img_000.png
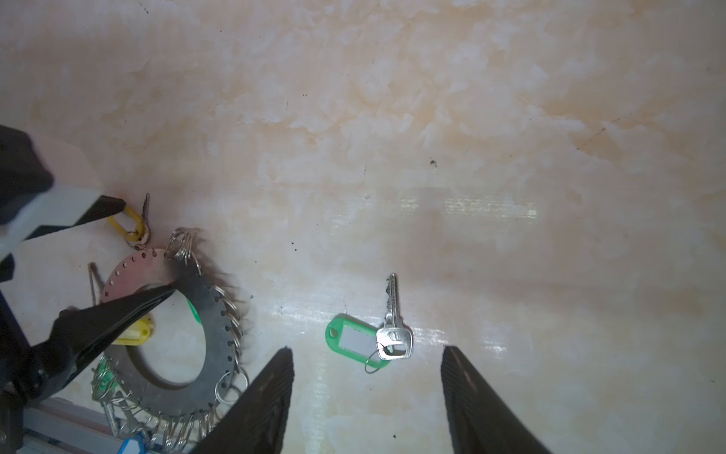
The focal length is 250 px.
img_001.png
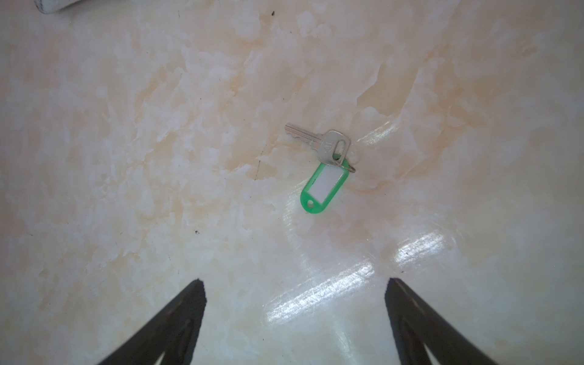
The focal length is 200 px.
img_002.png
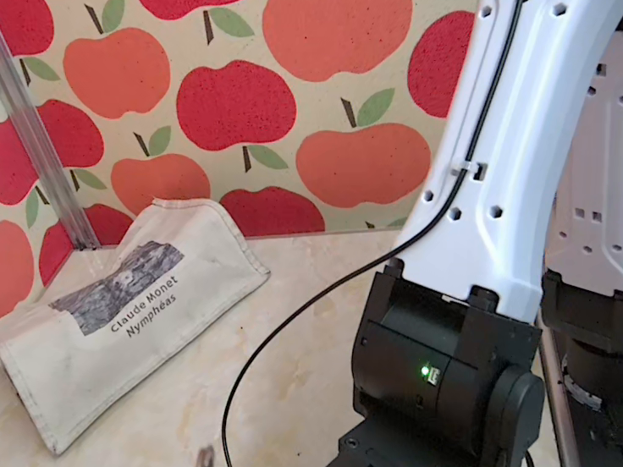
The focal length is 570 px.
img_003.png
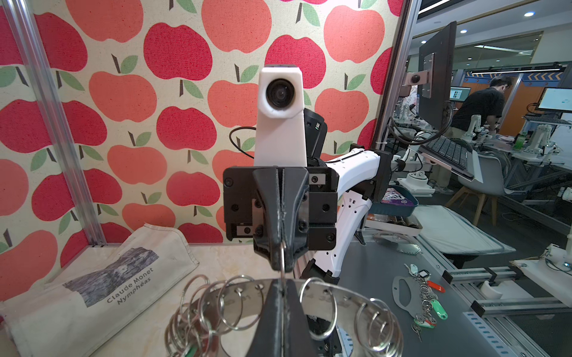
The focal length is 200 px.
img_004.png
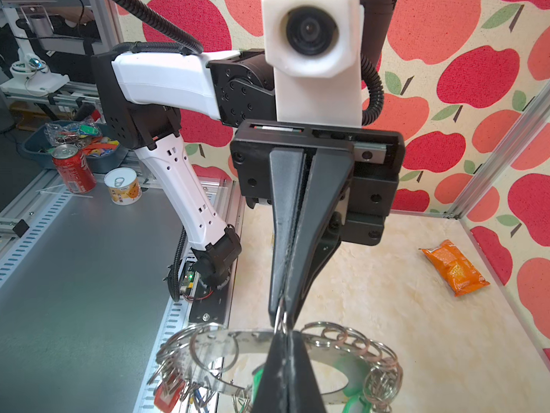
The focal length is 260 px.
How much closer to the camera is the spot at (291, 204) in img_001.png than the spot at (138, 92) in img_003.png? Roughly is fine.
17 in.
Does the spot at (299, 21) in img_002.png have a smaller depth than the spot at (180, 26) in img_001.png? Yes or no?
No.
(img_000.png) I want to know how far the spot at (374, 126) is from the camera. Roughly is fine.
7 in.
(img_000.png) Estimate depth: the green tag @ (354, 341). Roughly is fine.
7 in.
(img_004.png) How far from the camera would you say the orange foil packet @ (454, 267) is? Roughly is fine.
25 in.
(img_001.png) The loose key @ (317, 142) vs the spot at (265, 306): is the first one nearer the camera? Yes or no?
Yes.
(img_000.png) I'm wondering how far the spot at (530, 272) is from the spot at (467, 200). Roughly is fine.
2 in.
